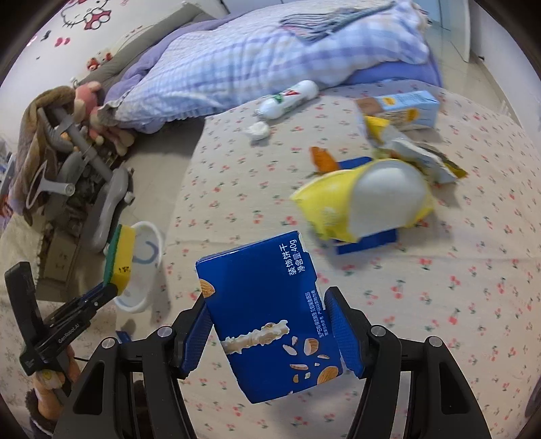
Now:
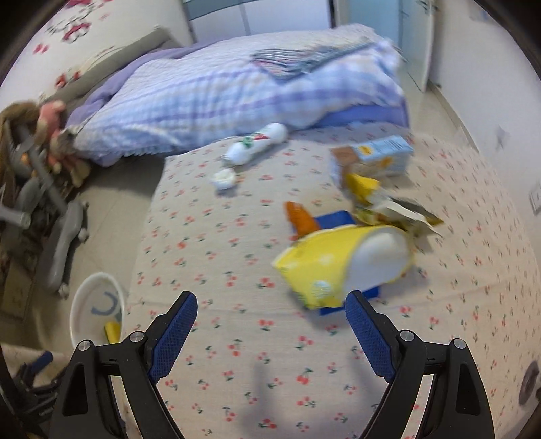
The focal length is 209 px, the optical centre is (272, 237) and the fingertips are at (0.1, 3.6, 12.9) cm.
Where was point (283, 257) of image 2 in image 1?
[300, 191]
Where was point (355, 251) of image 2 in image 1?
[360, 179]
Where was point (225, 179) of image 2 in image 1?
[259, 130]
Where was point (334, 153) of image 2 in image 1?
[358, 104]
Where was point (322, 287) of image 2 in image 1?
[330, 214]
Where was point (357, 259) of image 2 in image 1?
[363, 189]
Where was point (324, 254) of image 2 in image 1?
[332, 183]
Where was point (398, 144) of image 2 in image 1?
[423, 97]
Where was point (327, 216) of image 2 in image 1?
[350, 160]
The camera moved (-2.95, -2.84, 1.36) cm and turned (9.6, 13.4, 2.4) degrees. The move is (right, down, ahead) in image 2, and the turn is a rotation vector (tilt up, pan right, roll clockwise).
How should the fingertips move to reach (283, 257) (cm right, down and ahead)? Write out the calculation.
Same point in image 1: (300, 191)
Lens distortion: small
Corrected for the turn = (300, 191) rotated by (-9.6, -13.4, -2.4) degrees = (250, 227)
Shift in x = 250 − 283 = -33 px
Pixels from centre = 250 − 272 = -22 px
Depth = (focal length × move right − pixels from centre × move ahead) / shift = (209 × (-2.95) − (-22) × 1.36) / (-33) = (-616.55 − (-29.92)) / (-33) = -586.63 / (-33) = 17.8 cm
Right of the camera = (x − centre x) × depth / focal length = (283 − 272) × 17.8 / 209 = 0.9 cm
Down from the camera = (y − centre y) × depth / focal length = (257 − 237) × 17.8 / 209 = 1.7 cm
From the fingertips = (right, down, depth) − fingertips = (0.9, 1.7, 17.8) − (0.1, 3.6, 12.9) = (0.8, -1.9, 4.9) cm
Between the fingers? no
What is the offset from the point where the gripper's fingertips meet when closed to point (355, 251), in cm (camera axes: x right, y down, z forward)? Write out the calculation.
Same point in image 1: (360, 179)
Lens distortion: small
Corrected for the turn = (360, 179) rotated by (-9.6, -13.4, -2.4) degrees = (303, 216)
Shift in x = 303 − 355 = -52 px
Pixels from centre = 303 − 272 = 31 px
Depth = (focal length × move right − pixels from centre × move ahead) / shift = (209 × (-2.95) − 31 × 1.36) / (-52) = (-616.55 − 42.16) / (-52) = -658.71 / (-52) = 12.7 cm
Right of the camera ≈ 5.4 cm
Down from the camera ≈ 0.9 cm
From the fingertips = (right, down, depth) − fingertips = (5.4, 0.9, 12.7) − (0.1, 3.6, 12.9) = (5.3, -2.7, -0.2) cm
Between the fingers? no
